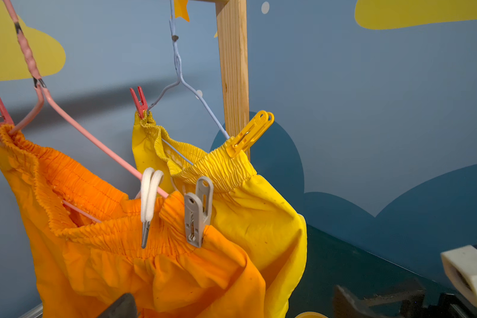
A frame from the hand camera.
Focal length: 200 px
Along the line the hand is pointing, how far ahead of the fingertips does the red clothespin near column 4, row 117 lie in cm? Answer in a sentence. In the gripper's forward direction, the gap from the tips to the red clothespin near column 4, row 117 measures 17.0 cm.
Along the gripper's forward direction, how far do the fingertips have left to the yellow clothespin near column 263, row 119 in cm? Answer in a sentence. In the pointing direction, the distance still to close between the jaws and the yellow clothespin near column 263, row 119 is 13.2 cm.
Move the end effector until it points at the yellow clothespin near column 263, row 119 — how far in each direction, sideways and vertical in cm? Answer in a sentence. The alignment correction needed for the yellow clothespin near column 263, row 119 in the gripper's frame is 2.9 cm right and 5.0 cm up.
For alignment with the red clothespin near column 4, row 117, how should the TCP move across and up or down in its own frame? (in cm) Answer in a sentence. To center the red clothespin near column 4, row 117 on the tool axis, the gripper moves 25.7 cm left and 4.7 cm up.
